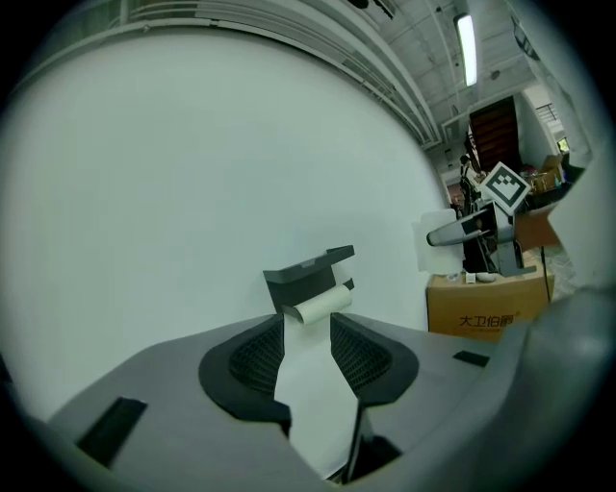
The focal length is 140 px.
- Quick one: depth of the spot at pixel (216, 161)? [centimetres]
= 28.1
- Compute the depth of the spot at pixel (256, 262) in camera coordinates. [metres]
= 0.294
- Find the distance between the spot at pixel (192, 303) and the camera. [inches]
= 8.5
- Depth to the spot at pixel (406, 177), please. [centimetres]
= 99.1
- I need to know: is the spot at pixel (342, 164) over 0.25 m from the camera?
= yes
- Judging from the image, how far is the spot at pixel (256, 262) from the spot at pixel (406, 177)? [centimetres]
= 128.5
